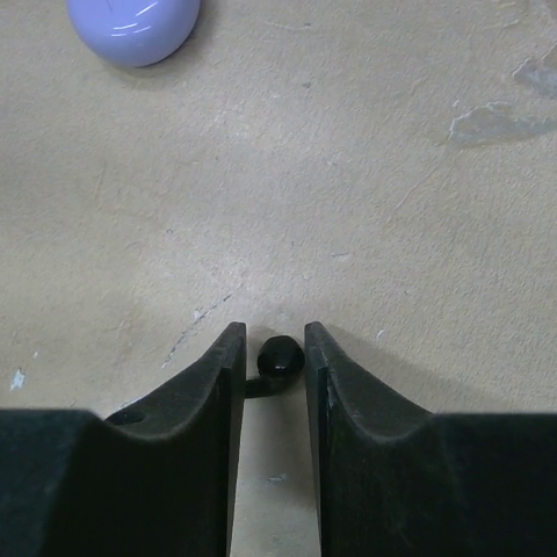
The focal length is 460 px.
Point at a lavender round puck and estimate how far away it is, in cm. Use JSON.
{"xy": [134, 34], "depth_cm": 15.7}
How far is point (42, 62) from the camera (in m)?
0.186
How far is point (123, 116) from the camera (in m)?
0.176
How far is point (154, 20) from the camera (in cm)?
15.6
